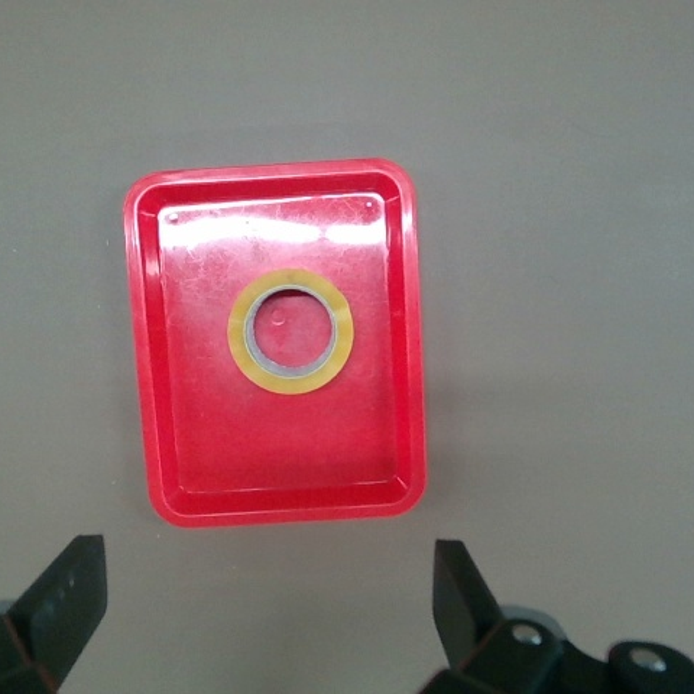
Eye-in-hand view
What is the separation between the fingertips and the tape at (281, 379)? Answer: approximately 34.0cm
